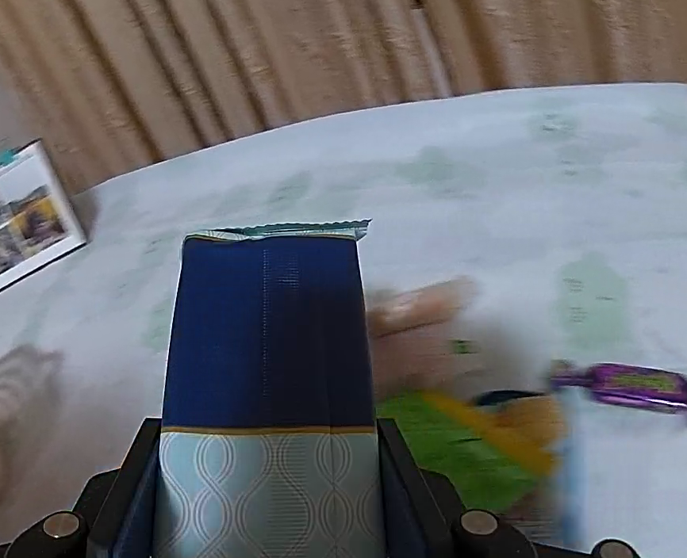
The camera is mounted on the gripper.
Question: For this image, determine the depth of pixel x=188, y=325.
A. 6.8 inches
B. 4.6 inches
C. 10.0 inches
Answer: B.

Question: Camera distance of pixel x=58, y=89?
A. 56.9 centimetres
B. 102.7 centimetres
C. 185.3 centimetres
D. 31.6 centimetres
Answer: B.

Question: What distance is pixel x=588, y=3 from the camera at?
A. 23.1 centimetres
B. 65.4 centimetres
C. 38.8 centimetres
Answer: B.

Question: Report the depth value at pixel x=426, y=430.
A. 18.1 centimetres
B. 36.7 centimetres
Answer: A.

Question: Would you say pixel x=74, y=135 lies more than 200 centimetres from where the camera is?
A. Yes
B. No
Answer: B.

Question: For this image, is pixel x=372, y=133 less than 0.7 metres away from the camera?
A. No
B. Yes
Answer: B.

